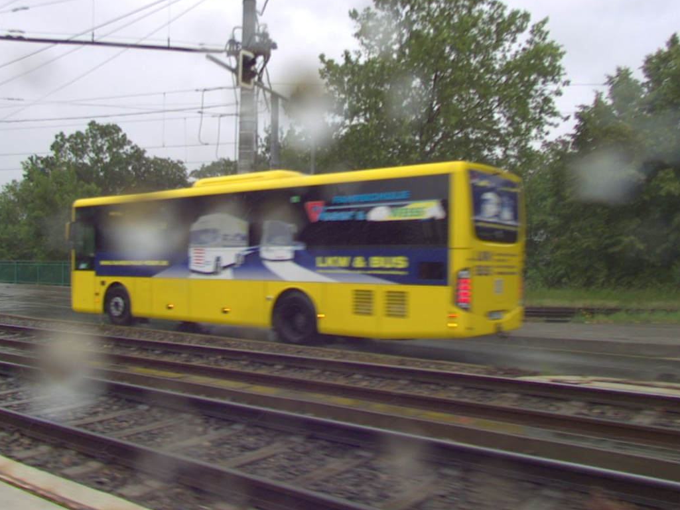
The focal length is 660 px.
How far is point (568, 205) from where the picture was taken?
35.1 feet

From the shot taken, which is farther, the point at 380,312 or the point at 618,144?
the point at 618,144

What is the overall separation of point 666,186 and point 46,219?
29.1 metres

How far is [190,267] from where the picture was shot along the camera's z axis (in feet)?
44.3

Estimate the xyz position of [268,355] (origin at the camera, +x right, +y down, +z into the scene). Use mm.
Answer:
(-1180, 1593, 10758)

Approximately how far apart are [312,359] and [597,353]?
4.91 meters

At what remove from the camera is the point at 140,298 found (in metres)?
14.7

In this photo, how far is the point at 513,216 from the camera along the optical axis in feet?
32.3

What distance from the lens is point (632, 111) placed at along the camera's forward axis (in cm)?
2943

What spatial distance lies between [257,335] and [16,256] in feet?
154

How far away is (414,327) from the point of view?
35.0ft

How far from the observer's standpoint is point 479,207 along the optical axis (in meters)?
10.1

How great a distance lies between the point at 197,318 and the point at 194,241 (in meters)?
1.57

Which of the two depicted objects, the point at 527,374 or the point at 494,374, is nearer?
the point at 527,374

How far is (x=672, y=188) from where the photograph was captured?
1126 inches

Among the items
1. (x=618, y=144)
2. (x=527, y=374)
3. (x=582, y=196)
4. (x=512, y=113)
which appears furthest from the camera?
(x=618, y=144)

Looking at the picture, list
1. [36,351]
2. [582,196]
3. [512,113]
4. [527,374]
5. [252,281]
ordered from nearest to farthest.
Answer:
[527,374]
[36,351]
[582,196]
[252,281]
[512,113]

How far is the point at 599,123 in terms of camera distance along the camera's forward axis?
104 feet

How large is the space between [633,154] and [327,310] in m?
22.2

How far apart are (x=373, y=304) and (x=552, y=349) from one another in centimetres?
283

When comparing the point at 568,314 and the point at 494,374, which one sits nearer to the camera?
the point at 494,374

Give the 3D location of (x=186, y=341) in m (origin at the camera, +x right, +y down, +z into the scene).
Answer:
(-2.87, 1.58, 12.08)

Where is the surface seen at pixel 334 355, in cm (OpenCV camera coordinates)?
(-10, 153, 1048)
